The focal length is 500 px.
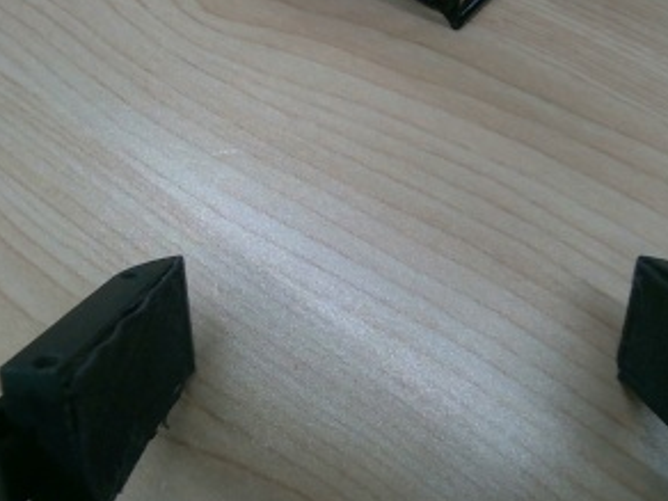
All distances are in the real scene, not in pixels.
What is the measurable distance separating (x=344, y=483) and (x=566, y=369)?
0.046 m

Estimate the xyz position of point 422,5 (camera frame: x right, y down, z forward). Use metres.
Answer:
(0.024, -0.068, 0.135)

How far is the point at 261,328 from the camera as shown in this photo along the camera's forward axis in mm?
99

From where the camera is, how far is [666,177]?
107mm

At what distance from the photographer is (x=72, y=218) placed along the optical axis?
11.5cm

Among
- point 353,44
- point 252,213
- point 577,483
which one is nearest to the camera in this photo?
point 577,483

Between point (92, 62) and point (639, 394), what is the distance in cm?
14.8

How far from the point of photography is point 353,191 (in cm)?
11.0

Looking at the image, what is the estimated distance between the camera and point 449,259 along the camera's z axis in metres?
0.102

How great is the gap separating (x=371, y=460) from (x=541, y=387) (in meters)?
0.034

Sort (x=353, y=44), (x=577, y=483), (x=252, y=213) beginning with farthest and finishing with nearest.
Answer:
(x=353, y=44) → (x=252, y=213) → (x=577, y=483)

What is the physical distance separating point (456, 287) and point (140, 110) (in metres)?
0.088

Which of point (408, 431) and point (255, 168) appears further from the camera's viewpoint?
point (255, 168)

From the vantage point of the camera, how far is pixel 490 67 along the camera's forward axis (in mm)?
125

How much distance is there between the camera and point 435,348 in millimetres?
96

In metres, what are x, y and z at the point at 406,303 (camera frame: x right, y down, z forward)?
(0.015, 0.011, 0.099)

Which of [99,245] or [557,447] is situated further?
[99,245]

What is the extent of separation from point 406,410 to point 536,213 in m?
0.050

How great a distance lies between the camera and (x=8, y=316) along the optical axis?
106mm

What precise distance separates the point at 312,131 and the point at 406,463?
0.076 metres

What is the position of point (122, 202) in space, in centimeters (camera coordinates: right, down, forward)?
(-4.8, -1.1, 11.6)

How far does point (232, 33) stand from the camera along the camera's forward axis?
135 millimetres

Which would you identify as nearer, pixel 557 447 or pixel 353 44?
pixel 557 447
